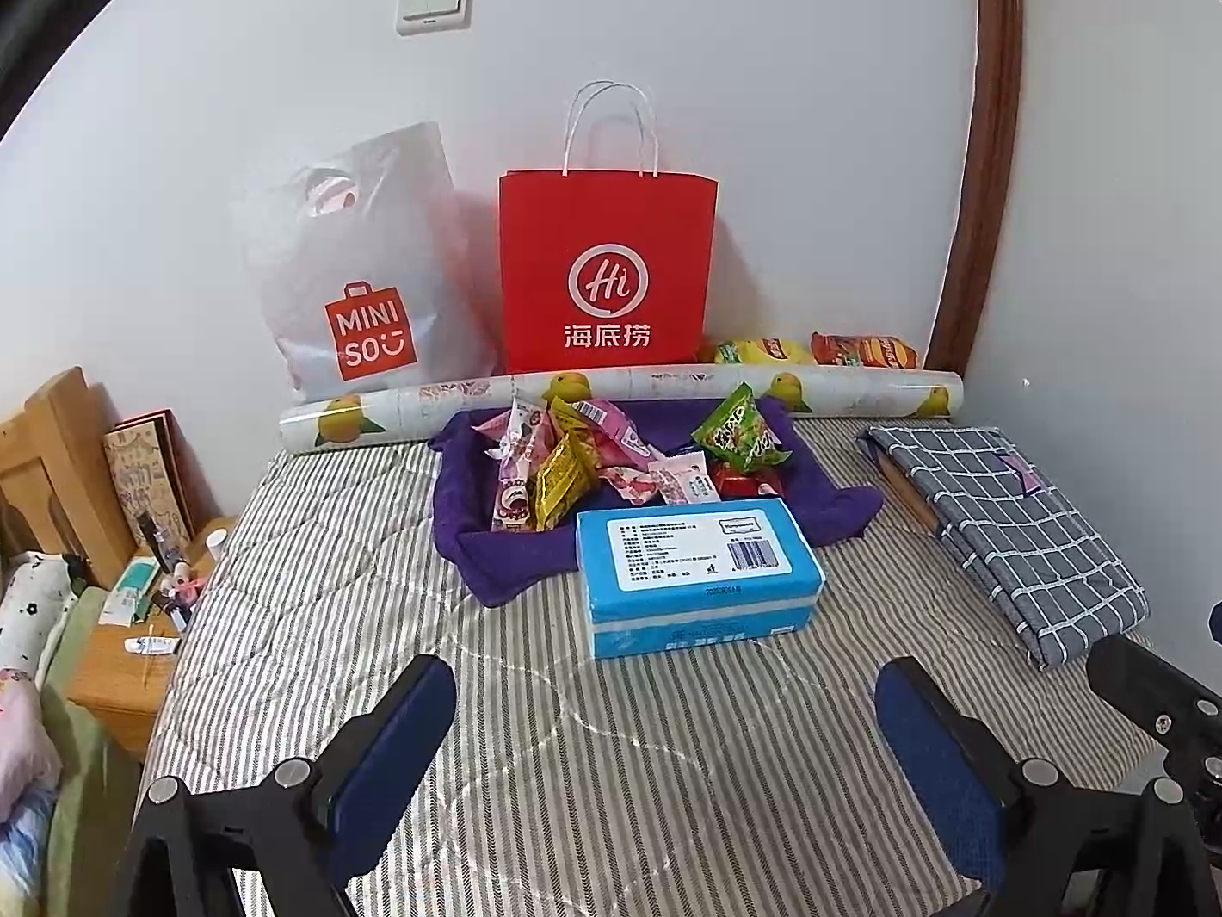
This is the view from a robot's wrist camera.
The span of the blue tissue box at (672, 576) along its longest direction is 16 cm.
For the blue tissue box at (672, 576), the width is 10 cm.
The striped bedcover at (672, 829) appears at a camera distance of 25 cm.
